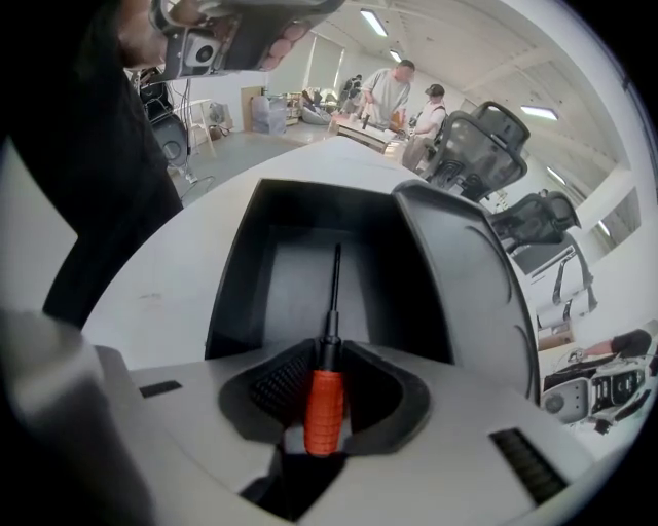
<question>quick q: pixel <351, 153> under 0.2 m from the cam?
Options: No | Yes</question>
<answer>No</answer>
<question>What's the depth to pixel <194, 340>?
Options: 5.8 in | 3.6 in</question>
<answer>3.6 in</answer>
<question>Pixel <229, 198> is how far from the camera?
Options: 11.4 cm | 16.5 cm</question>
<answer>16.5 cm</answer>
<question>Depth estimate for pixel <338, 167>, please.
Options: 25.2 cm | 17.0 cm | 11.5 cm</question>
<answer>25.2 cm</answer>
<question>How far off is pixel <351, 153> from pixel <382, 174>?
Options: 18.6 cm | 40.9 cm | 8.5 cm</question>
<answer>8.5 cm</answer>
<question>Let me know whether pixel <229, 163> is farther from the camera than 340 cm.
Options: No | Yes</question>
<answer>No</answer>
